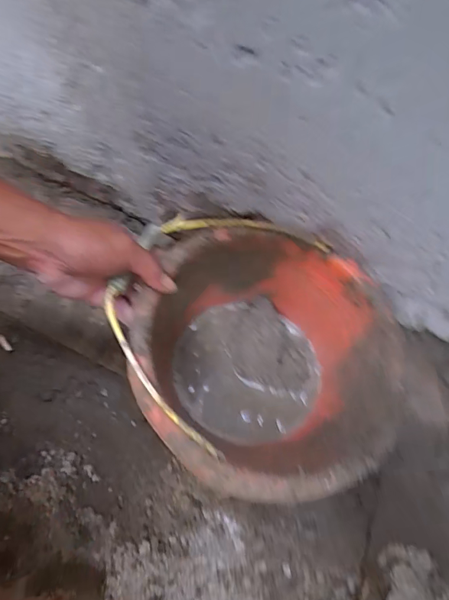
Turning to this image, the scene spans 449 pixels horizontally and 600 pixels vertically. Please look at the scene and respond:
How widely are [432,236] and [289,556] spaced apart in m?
0.433

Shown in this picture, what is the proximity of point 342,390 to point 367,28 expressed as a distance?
37.2cm

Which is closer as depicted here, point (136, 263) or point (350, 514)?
point (136, 263)

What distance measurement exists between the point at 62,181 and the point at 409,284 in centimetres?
65.8

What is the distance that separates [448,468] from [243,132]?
1.644 ft

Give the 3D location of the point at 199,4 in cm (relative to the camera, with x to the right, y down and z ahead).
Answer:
(-2.3, -27.3, 35.3)

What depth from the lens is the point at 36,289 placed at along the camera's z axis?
2.167ft

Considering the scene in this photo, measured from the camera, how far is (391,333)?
1.395 feet

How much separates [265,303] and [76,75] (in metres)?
0.393

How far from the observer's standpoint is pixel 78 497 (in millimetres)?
533

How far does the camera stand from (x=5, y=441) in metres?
0.565

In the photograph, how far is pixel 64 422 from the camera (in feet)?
1.865

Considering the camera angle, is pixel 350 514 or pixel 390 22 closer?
pixel 390 22

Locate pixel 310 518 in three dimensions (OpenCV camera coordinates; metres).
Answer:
(0.112, 0.284, 0.497)

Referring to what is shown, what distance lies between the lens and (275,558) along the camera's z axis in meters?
0.485

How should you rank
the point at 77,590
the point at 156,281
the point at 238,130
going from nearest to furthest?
the point at 156,281, the point at 238,130, the point at 77,590

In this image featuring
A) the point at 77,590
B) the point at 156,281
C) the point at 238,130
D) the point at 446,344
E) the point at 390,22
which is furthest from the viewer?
the point at 446,344

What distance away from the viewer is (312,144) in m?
0.411

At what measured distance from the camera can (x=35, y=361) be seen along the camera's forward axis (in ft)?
1.997

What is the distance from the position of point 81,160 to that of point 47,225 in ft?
1.195

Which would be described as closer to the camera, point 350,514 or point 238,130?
point 238,130

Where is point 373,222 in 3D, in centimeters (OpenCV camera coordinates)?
(17.7, -9.2, 45.2)

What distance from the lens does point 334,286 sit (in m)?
0.468
